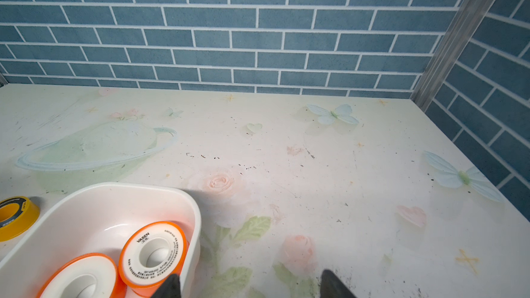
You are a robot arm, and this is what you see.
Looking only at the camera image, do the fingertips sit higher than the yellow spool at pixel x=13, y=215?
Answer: no
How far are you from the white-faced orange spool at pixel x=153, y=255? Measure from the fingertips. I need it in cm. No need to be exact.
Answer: 19
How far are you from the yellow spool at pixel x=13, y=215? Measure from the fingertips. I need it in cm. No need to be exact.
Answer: 35
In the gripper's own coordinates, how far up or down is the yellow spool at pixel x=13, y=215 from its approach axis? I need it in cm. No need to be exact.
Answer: down by 9
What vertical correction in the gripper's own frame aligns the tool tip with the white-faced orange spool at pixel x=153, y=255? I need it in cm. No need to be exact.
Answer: down by 11
